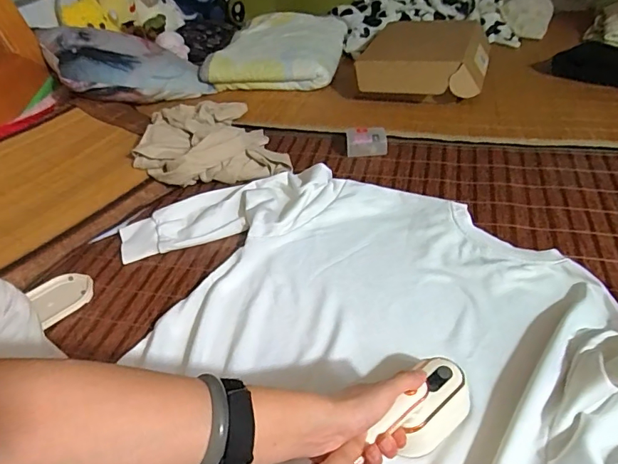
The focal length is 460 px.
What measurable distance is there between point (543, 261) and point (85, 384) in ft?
2.026

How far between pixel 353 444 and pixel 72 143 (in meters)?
0.877

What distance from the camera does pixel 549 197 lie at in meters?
0.779

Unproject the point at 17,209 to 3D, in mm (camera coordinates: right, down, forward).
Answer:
(-524, -40, 818)

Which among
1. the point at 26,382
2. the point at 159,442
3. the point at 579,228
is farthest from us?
the point at 579,228

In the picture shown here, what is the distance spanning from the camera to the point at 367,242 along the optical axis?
0.750m

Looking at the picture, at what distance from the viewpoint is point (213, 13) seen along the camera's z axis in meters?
1.543

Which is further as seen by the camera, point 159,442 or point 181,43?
point 181,43

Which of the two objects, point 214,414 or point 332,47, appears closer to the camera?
point 214,414

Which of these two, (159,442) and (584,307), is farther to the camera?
(584,307)

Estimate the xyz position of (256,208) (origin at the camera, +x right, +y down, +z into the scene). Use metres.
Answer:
(-0.090, -0.040, 0.788)

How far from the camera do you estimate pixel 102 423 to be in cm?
27.0

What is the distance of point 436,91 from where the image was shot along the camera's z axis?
3.285 ft

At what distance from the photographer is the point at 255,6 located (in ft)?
4.955

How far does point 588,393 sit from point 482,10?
1183mm

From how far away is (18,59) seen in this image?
107.6 centimetres

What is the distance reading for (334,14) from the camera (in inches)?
55.28

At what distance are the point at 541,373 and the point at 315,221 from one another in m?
0.413

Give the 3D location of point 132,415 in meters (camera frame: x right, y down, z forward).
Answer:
(-0.109, 0.113, 0.280)

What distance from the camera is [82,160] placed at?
0.937 metres

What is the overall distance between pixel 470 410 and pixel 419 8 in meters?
1.202

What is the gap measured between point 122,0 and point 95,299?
44.06 inches

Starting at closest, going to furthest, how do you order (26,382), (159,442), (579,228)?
(26,382) → (159,442) → (579,228)
